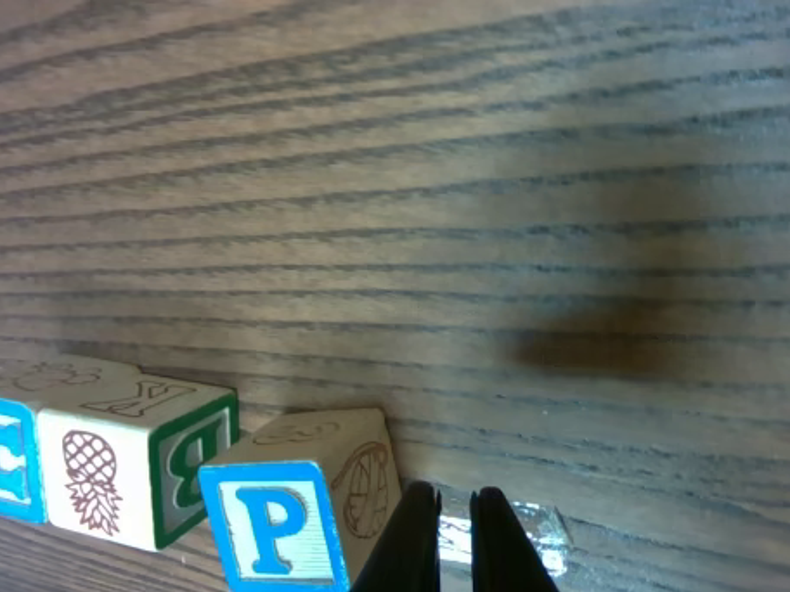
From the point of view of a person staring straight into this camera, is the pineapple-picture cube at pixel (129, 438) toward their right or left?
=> Right
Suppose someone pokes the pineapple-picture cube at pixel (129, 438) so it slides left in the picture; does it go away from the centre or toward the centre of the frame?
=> Away from the centre
